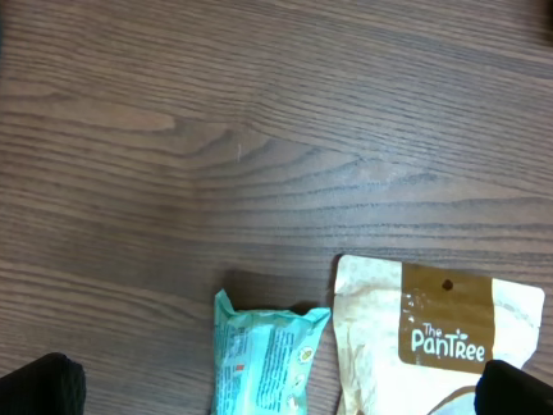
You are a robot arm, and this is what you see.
When the PanTree pouch at (426, 320) is pulled away from the teal packet at (265, 343), which side of the PanTree pouch at (426, 320) goes first, right or left?
Right
Which border of the frame, left or right, lies nearest the PanTree pouch at (426, 320)?
Right
